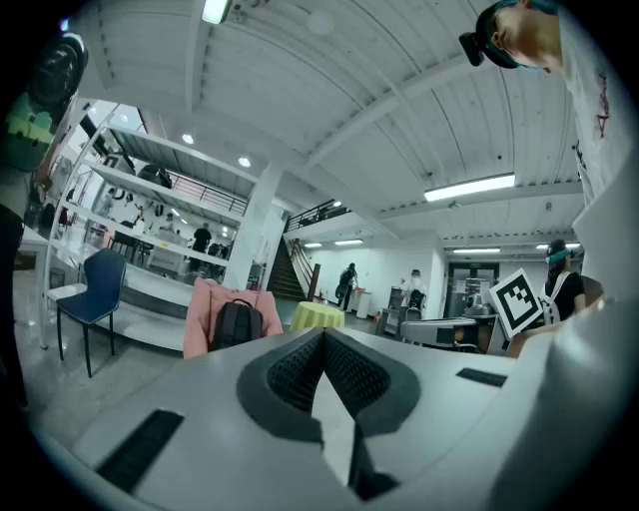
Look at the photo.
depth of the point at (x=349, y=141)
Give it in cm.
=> 174 cm
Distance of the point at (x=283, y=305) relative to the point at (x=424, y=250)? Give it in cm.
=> 383 cm
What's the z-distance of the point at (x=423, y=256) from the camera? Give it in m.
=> 3.42 m
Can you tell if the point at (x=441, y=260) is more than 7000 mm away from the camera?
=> No
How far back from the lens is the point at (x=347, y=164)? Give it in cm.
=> 219 cm
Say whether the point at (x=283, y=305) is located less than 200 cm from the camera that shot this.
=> No
